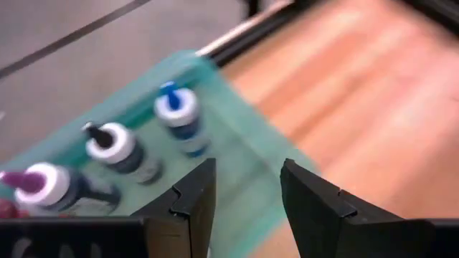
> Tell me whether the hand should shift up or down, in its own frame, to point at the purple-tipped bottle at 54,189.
Down
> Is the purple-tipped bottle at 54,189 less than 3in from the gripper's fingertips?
No
